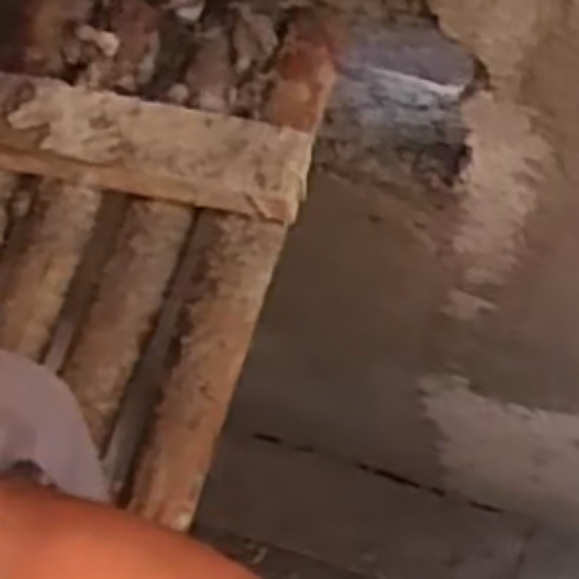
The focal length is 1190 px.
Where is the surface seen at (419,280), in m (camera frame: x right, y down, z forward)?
(0.131, -0.009, 1.203)

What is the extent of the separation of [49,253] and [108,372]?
0.092 meters

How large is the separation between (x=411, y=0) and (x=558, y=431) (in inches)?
35.37

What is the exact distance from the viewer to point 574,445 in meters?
1.569

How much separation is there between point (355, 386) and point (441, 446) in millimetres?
275

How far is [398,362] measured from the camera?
57.07 inches

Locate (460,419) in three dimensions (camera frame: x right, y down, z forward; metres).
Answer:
(0.233, 0.177, 1.609)

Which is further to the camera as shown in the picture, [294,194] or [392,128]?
[392,128]

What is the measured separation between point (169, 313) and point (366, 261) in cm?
42.0

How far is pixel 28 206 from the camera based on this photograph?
84.1cm

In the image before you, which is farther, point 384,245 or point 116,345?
point 384,245

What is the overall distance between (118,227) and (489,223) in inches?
12.89

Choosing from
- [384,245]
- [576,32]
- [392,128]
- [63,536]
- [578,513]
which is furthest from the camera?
[578,513]

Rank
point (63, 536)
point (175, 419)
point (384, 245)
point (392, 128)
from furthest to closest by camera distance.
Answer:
point (384, 245) → point (392, 128) → point (175, 419) → point (63, 536)

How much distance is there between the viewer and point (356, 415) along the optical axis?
177.8 cm

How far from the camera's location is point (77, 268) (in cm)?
83.3

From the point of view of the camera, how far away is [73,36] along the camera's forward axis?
2.830 ft

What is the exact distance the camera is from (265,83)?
0.842 metres

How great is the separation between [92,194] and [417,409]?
869 mm

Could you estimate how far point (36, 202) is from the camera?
33.15 inches

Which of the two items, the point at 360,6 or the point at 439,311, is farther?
the point at 439,311

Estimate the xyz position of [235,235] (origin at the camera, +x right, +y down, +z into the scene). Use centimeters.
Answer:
(-3.5, -3.5, 82.0)

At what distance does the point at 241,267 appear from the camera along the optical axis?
813 millimetres
